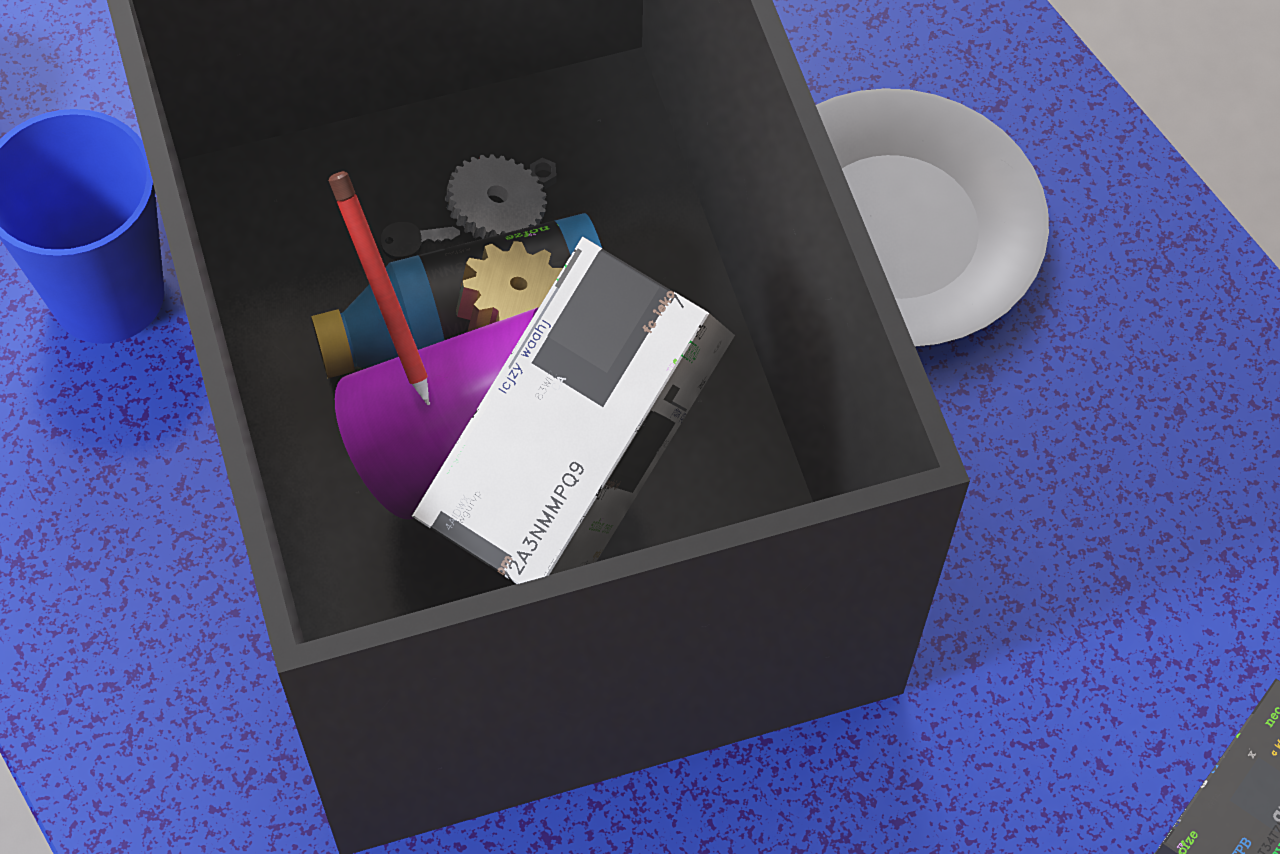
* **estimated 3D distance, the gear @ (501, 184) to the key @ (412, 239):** 5.2 centimeters
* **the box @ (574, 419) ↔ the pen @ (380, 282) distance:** 11.9 centimeters
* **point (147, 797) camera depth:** 104.1 centimeters
